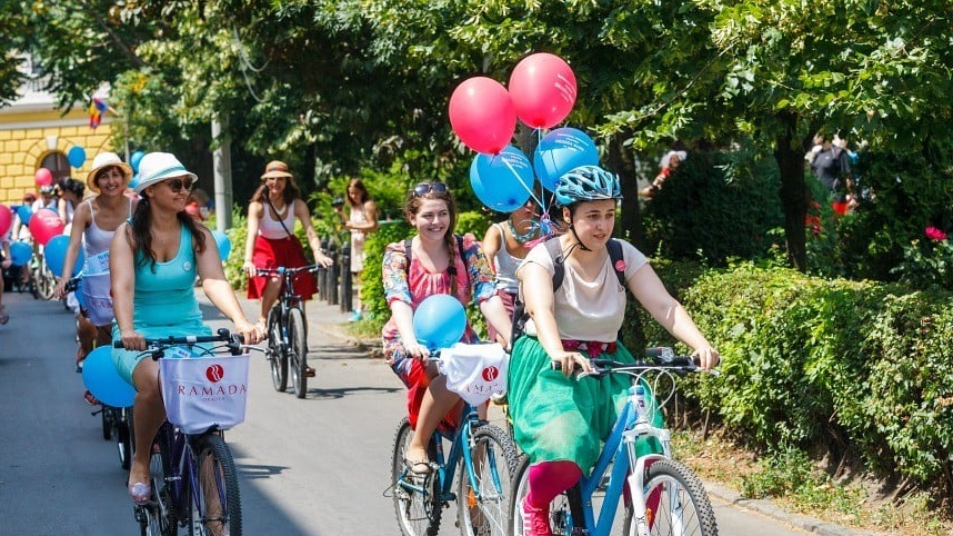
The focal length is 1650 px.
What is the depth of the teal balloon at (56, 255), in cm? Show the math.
Opposite edges: (63, 233), (54, 276)
Real span ≈ 34.9 cm
Span in the image = √((63 − 54)² + (276 − 233)²) = 44 px
Depth = focal length × real span ÷ span in the image = 1650 × 34.9 ÷ 44 = 1308.8 cm
